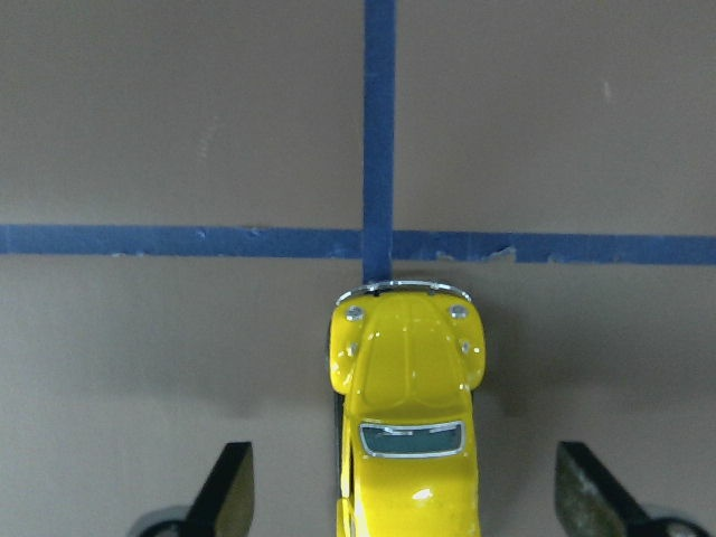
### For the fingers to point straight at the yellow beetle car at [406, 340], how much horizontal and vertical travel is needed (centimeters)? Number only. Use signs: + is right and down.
+0.1, -3.8

